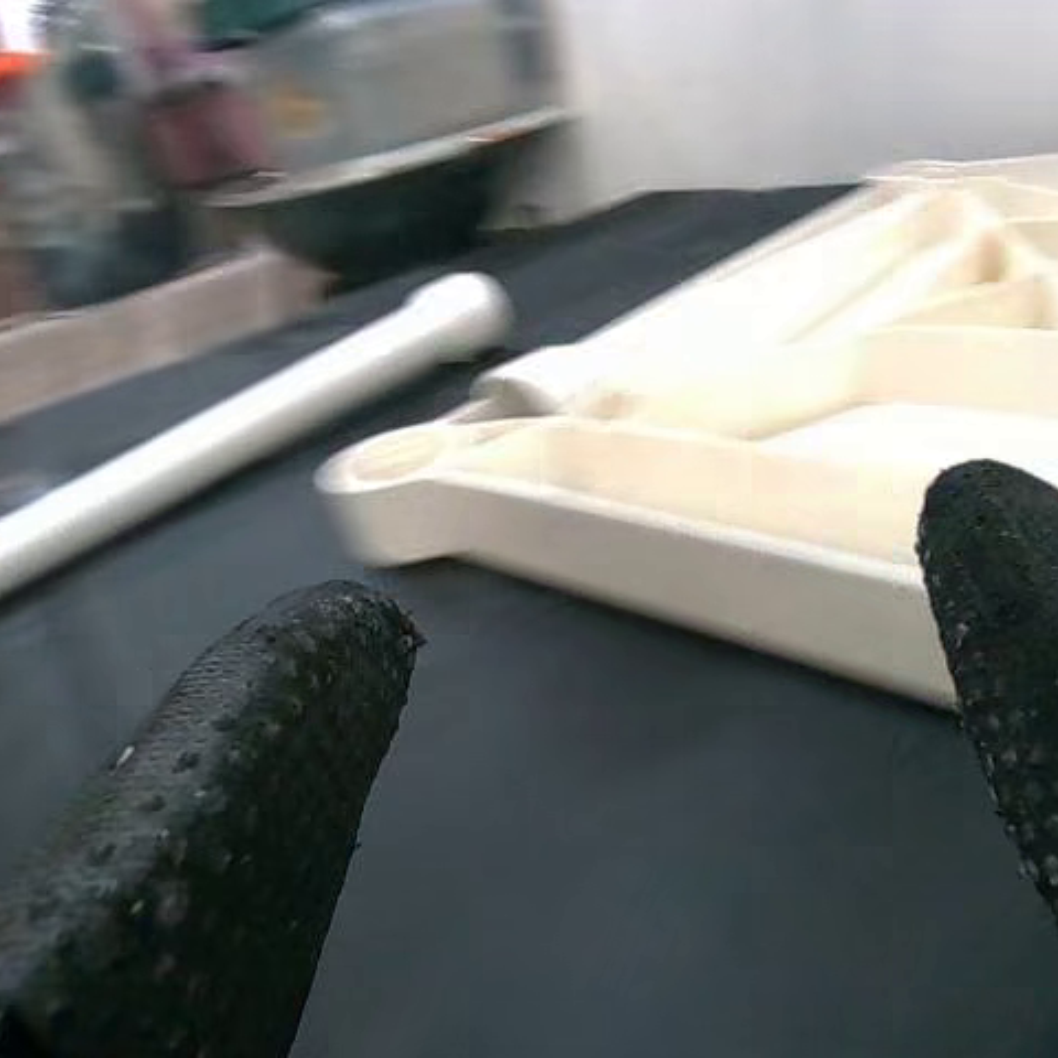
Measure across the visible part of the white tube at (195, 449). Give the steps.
Real span ≈ 3.2 cm
Edge pixels: (182, 424), (211, 481)
Apparent span = sqrt((211 - 182)^2 + (481 - 424)^2) = 64 px
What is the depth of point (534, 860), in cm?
20.7
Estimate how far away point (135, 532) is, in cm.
42.6
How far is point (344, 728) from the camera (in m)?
0.08
